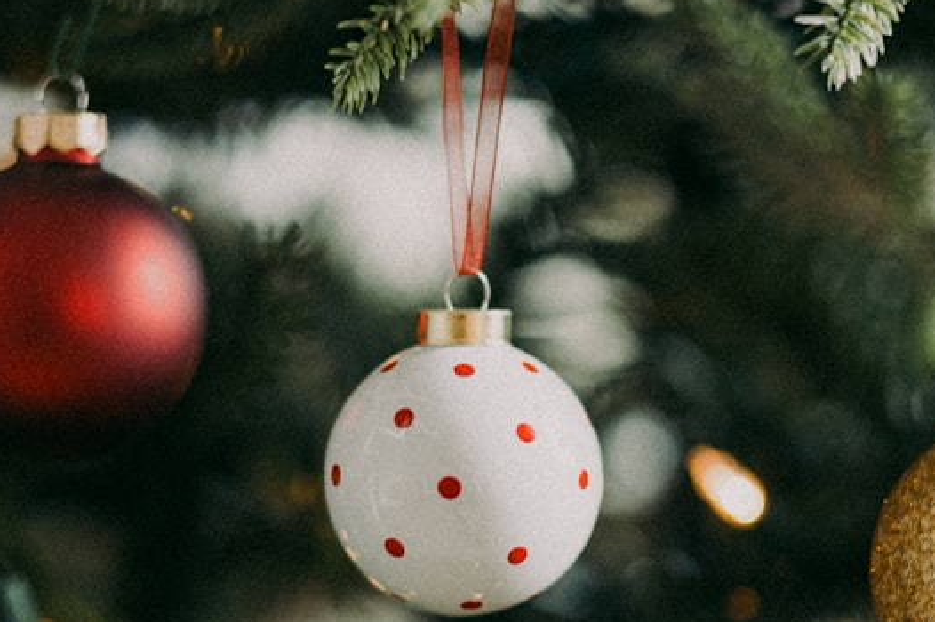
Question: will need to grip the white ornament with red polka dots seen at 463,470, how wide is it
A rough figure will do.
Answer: about 5 centimeters

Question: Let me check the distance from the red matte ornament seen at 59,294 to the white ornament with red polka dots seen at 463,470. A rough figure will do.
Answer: about 9 centimeters

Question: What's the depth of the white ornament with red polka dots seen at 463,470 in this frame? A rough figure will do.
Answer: about 42 centimeters

